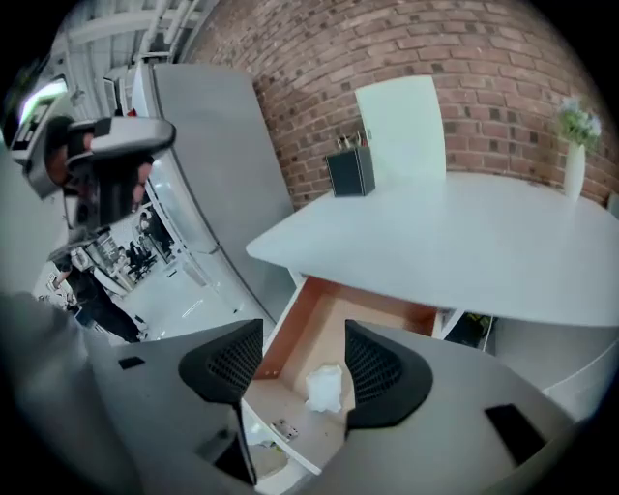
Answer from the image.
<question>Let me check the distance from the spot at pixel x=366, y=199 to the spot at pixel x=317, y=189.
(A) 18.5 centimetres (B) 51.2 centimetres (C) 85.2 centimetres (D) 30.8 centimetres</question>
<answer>B</answer>
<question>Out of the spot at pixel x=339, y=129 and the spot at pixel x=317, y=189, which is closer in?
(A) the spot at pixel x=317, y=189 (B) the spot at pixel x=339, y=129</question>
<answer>B</answer>
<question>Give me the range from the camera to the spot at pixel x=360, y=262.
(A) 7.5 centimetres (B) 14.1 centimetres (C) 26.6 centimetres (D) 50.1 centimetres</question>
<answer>B</answer>
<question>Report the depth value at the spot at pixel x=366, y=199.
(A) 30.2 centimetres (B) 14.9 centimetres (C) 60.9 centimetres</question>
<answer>A</answer>
